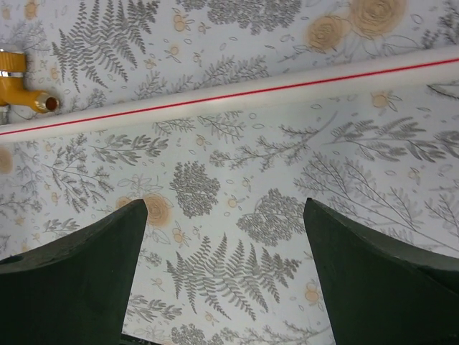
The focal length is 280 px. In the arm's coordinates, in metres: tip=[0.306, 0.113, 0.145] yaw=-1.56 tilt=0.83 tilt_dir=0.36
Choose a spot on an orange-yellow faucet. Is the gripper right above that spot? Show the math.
Orange-yellow faucet: at (13, 93)
Spot straight below the gripper: (273, 175)
Gap right in the picture ≈ -0.320 m
Gap up in the picture ≈ 0.093 m
Picture right, in the arm's axes = (cos(yaw), sin(yaw)) = (cos(-1.56), sin(-1.56)) = (0.011, -1.000)
Picture up, in the arm's axes = (-sin(yaw), cos(yaw)) = (1.000, 0.011)
Move = gap right × picture right + gap up × picture up = -0.320 × (0.011, -1.000) + 0.093 × (1.000, 0.011) = (0.089, 0.321) m
Target = tip + move = (0.306, 0.113) + (0.089, 0.321) = (0.395, 0.434) m
Length of the move = √(0.089² + 0.321²) = 0.333 m
Lined up (within 0.02 m)? 0.333 ≥ 0.02, so no
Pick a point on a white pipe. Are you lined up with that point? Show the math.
White pipe: at (424, 67)
Spot straight below the gripper: (273, 175)
Gap right in the picture ≈ 0.120 m
Gap up in the picture ≈ 0.089 m
Picture right, in the arm's axes = (cos(yaw), sin(yaw)) = (cos(-1.56), sin(-1.56)) = (0.011, -1.000)
Picture up, in the arm's axes = (-sin(yaw), cos(yaw)) = (1.000, 0.011)
Move = gap right × picture right + gap up × picture up = 0.120 × (0.011, -1.000) + 0.089 × (1.000, 0.011) = (0.090, -0.119) m
Target = tip + move = (0.306, 0.113) + (0.090, -0.119) = (0.396, -0.006) m
Length of the move = √(0.090² + (-0.119)²) = 0.149 m
Lined up (within 0.02 m)? 0.149 ≥ 0.02, so no
